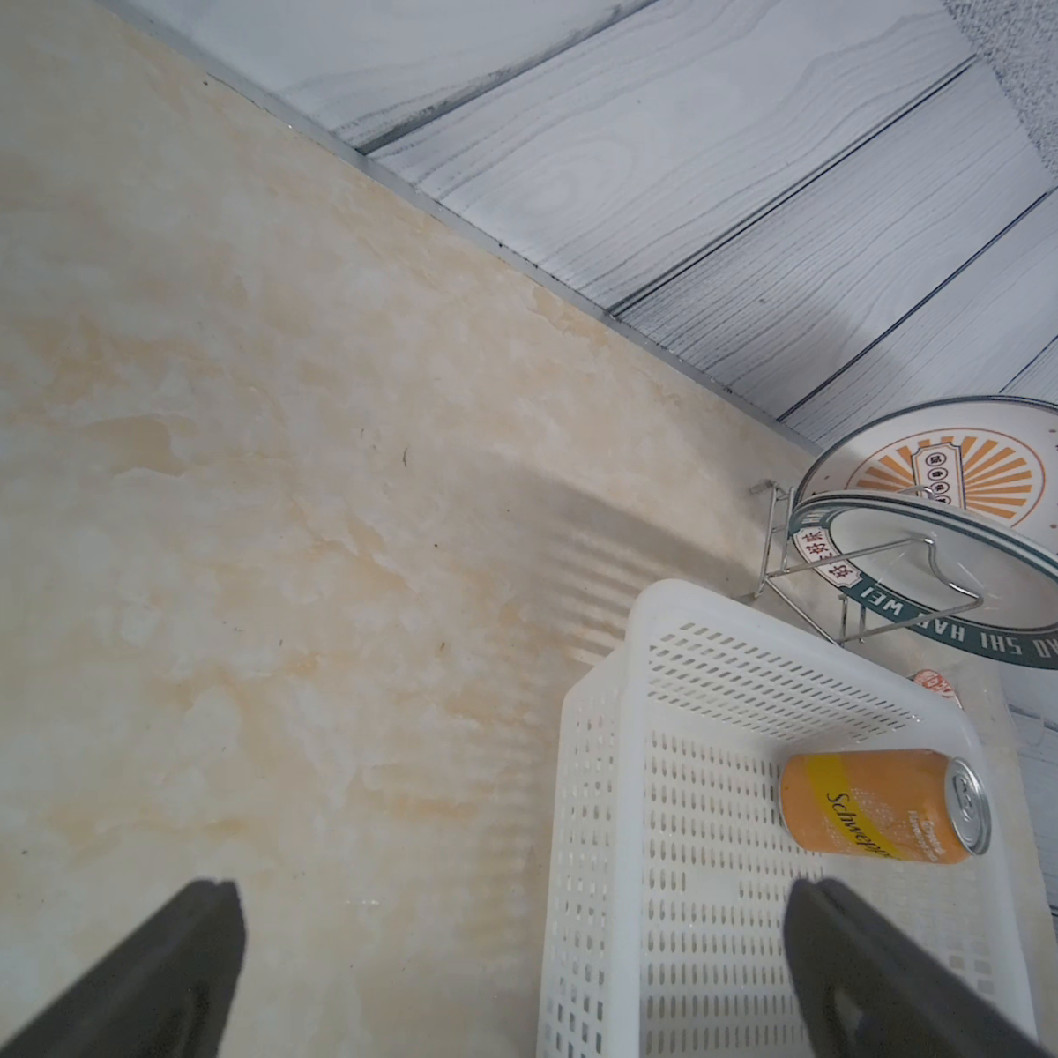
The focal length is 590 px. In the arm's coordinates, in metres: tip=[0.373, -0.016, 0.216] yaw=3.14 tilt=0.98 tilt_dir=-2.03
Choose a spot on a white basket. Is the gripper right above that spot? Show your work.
White basket: pixel (719, 692)
Where the gripper would land: (237, 835)
Gap right in the picture ~ 0.270 m
Gap up in the picture ~ 0.072 m
Picture right, in the arm's axes = (cos(yaw), sin(yaw)) = (cos(3.14), sin(3.14)) = (-1.000, 0.002)
Picture up, in the arm's axes = (-sin(yaw), cos(yaw)) = (-0.002, -1.000)
Move = gap right * picture right + gap up * picture up = 0.270 * (-1.000, 0.002) + 0.072 * (-0.002, -1.000) = (-0.270, -0.071) m
New position = tip + move = (0.373, -0.016) + (-0.270, -0.071) = (0.103, -0.087) m
Length of the move = sqrt((-0.270)**2 + (-0.071)**2) = 0.279 m
Lined up (within 0.02 m)? 0.279 >= 0.02, so no
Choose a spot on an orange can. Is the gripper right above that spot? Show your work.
Orange can: pixel (878, 802)
Where the gripper would land: (237, 835)
Gap right in the picture ~ 0.359 m
Gap up in the picture ~ 0.011 m
Picture right, in the arm's axes = (cos(yaw), sin(yaw)) = (cos(3.14), sin(3.14)) = (-1.000, 0.002)
Picture up, in the arm's axes = (-sin(yaw), cos(yaw)) = (-0.002, -1.000)
Move = gap right * picture right + gap up * picture up = 0.359 * (-1.000, 0.002) + 0.011 * (-0.002, -1.000) = (-0.359, -0.010) m
New position = tip + move = (0.373, -0.016) + (-0.359, -0.010) = (0.014, -0.026) m
Length of the move = sqrt((-0.359)**2 + (-0.010)**2) = 0.359 m
Lined up (within 0.02 m)? 0.359 >= 0.02, so no
